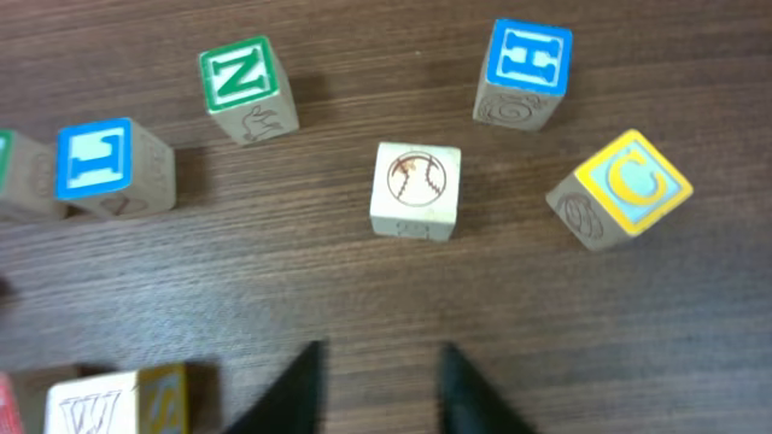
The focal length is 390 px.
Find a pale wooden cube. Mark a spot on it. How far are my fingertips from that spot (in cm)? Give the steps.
Where the fingertips would meet: pixel (381, 359), depth ≈ 9.5 cm
Pale wooden cube: pixel (414, 203), depth ≈ 14.0 cm
Forward = object depth − fingertip depth = 14.0 − 9.5 = 4.5 cm
Right of the fingertips ≈ 1.2 cm
Down from the fingertips ≈ -4.0 cm
Distance = √(forward² + right² + down²) = √(4.5² + 1.2² + (-4.0)²) = 6.1 cm
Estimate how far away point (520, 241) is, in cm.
16.3
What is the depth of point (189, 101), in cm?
19.1
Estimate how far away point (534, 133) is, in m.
0.18
